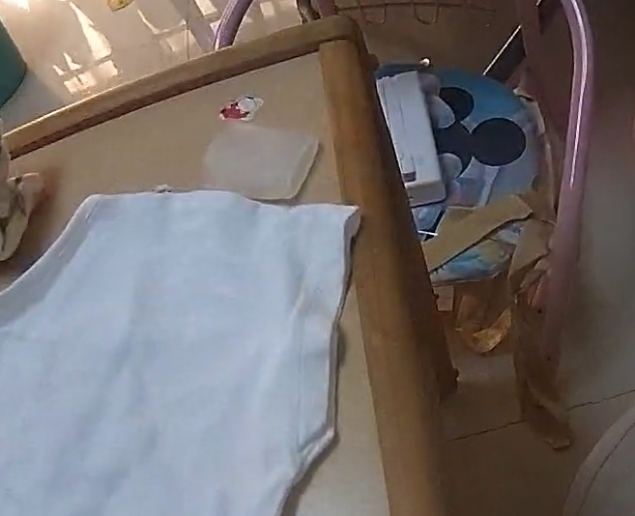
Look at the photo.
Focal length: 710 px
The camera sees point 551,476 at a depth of 64 cm.
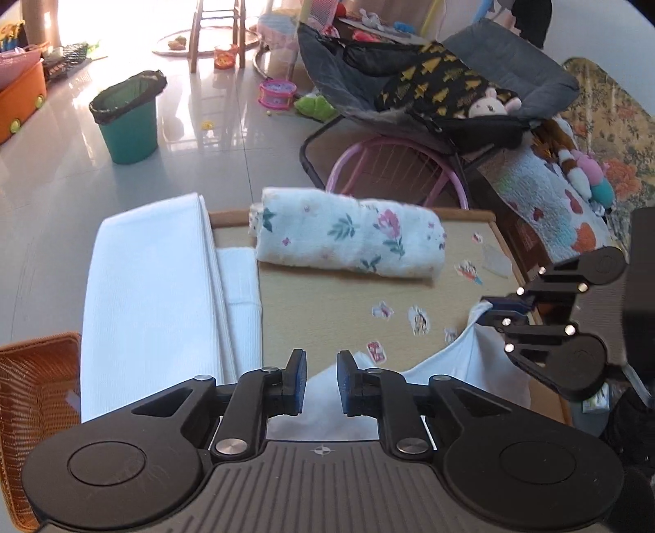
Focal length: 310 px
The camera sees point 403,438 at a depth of 6 cm.
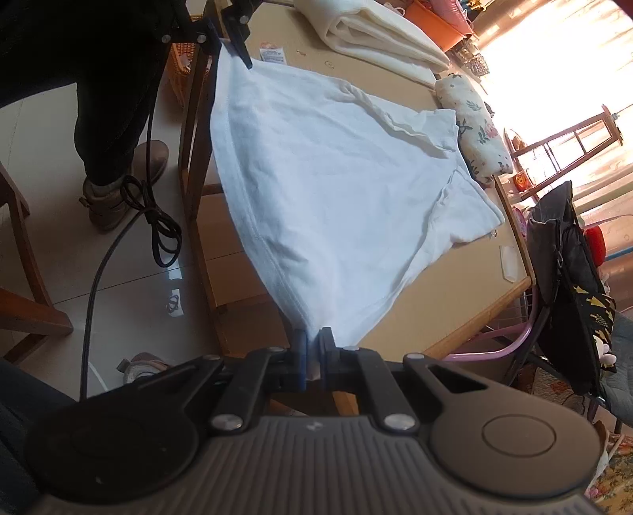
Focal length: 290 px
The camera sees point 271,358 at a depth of 10 cm.
